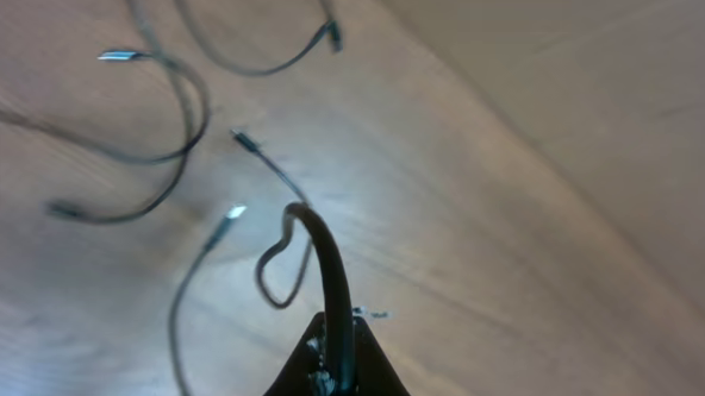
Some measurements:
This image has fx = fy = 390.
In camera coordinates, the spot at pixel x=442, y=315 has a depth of 21.5 in.
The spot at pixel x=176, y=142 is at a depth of 16.6 in.
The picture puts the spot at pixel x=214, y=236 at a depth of 17.2 in.
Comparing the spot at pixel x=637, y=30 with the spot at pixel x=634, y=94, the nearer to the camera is the spot at pixel x=637, y=30.
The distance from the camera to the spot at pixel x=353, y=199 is 19.7 in.
